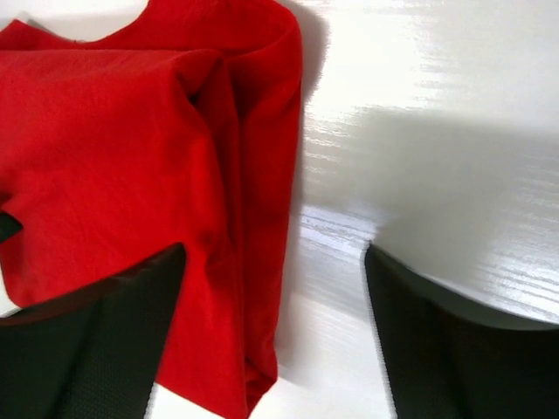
Is the distance from the camera to point [252, 91] greater than the distance to point [445, 37]?
Answer:
Yes.
Distance of point [17, 209] from the lens?
Answer:
20.8 cm.
How far does point [81, 85] sit from point [17, 209]?
Answer:
11.6 cm.
Q: distance between point [445, 37] and point [301, 69]?
Answer:
5.0 cm.
For this image, determine the depth of point [81, 85].
Answer:
14.2 cm.
Is point [334, 205] nearer to the point the photo was taken from than point [356, 76]?
Answer:
No.
Tell me the distance from the viewpoint to point [301, 69].
Answer:
13.0 cm.
If you measured straight from point [356, 76] to point [334, 205] with a ruler, what would you get?
Answer:
5.5 cm.
